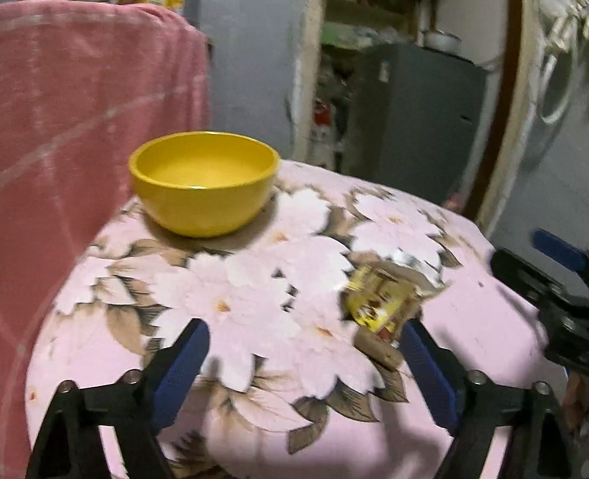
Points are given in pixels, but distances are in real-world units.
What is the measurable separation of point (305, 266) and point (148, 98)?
0.278 m

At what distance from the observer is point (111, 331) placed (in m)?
0.128

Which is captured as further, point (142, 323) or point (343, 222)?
point (343, 222)

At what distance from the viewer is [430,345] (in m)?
0.081

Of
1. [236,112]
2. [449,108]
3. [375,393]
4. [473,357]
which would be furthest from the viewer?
[449,108]

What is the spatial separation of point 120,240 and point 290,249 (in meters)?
0.149

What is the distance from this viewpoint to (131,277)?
0.166 meters

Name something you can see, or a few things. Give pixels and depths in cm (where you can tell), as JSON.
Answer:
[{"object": "flowered tabletop", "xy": [487, 325], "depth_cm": 17.5}, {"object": "yellow bowl", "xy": [202, 183]}]

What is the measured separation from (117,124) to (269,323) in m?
0.248

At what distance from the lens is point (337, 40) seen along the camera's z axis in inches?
55.39

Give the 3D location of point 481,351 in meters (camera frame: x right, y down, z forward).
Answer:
(0.146, 0.086, 0.155)

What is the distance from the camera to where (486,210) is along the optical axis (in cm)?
78.2

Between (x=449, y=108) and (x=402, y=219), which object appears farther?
(x=449, y=108)

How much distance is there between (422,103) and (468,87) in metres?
0.264

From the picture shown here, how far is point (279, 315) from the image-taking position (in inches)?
7.00

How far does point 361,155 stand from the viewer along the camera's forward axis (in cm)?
122.8

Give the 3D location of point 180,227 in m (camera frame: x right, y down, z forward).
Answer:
(-0.091, -0.010, 0.198)

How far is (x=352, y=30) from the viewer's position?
142.2 centimetres
